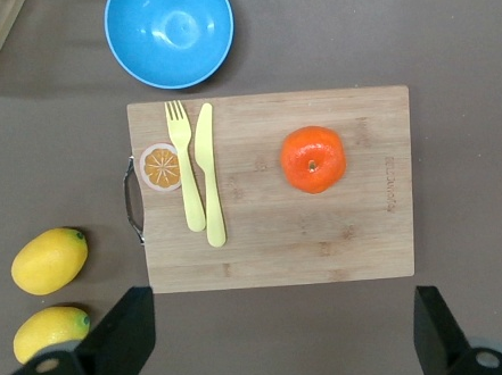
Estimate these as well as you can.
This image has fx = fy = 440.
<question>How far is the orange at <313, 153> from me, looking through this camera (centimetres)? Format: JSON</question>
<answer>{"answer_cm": 46.8}</answer>
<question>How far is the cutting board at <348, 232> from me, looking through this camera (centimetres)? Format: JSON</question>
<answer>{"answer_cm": 53.9}</answer>
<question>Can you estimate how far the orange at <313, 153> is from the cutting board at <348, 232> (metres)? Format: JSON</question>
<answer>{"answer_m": 0.130}</answer>
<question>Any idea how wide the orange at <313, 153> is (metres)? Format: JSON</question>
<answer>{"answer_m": 0.067}</answer>
